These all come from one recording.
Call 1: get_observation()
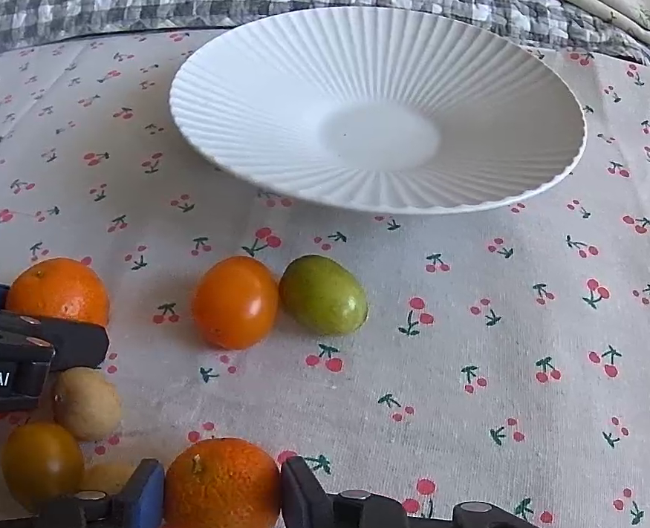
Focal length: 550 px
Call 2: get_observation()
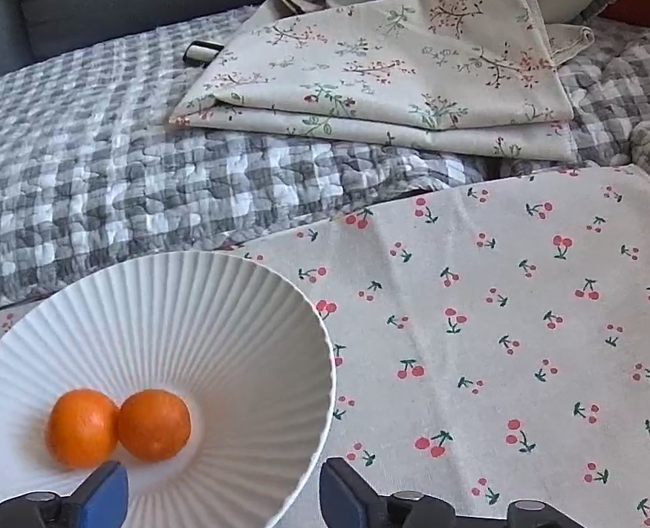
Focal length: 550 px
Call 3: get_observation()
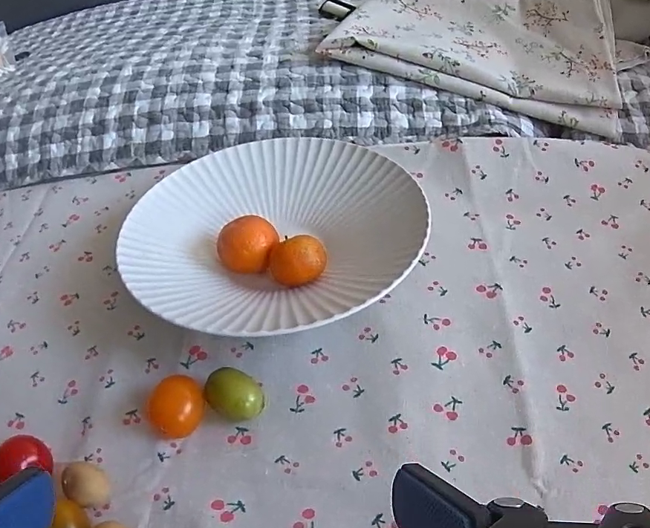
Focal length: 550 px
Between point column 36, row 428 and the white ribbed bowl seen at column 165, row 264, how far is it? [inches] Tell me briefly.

Estimated: 5.6 inches.

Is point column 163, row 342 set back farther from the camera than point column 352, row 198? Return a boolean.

False

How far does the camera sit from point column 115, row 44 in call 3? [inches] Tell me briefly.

About 26.4 inches from the camera.

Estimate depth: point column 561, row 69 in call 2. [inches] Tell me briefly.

16.2 inches.

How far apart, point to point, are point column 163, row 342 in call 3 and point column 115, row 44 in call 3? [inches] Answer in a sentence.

I get 20.0 inches.

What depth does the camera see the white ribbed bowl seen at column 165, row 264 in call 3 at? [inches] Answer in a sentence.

It's 14.6 inches away.

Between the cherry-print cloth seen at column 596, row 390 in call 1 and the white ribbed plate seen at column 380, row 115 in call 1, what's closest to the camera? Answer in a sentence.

I'd say the cherry-print cloth.

